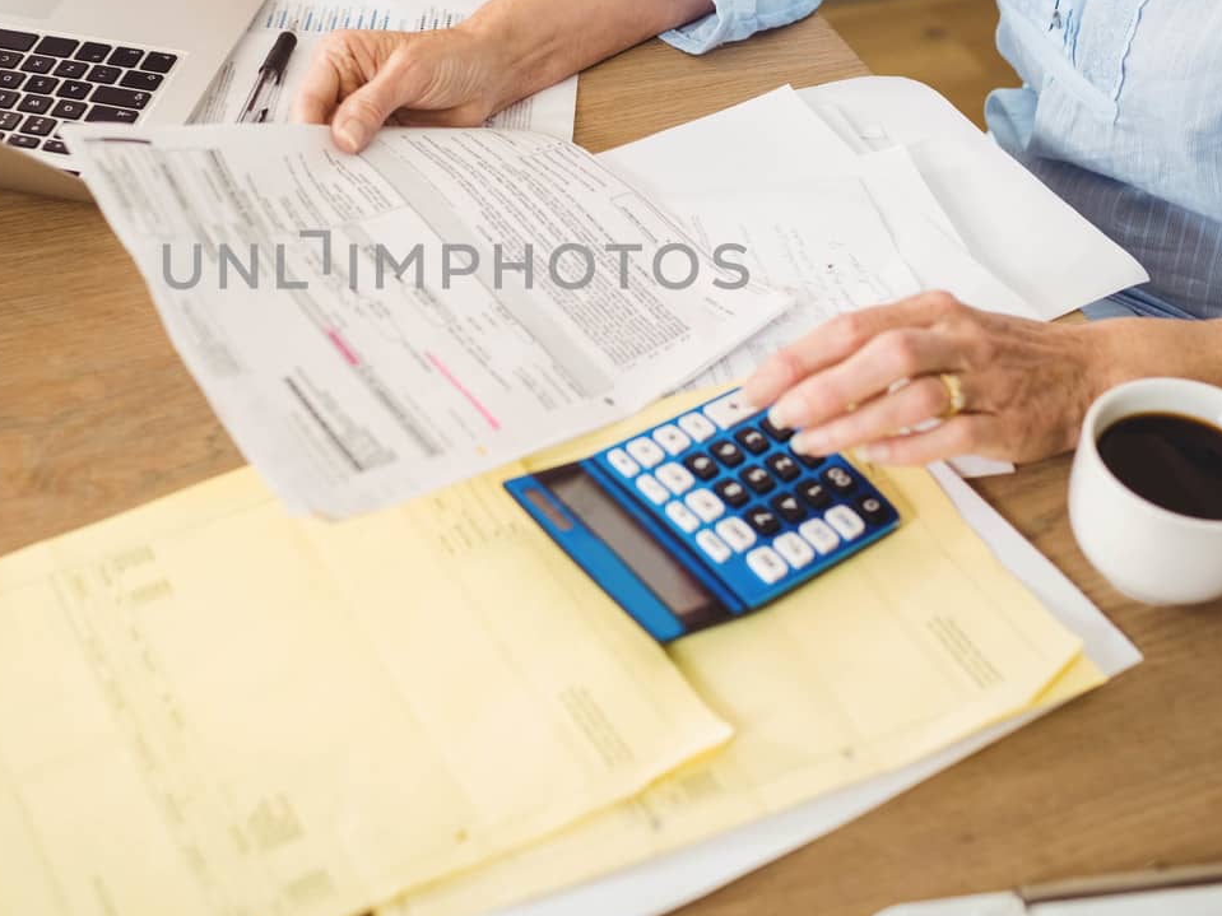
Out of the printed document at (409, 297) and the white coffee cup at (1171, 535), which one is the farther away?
printed document
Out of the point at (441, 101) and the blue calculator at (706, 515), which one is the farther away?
point at (441, 101)
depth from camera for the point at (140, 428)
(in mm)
844
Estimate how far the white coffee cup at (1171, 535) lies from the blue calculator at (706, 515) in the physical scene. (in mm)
168
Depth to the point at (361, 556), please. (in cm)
78.2
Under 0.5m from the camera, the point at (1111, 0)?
no
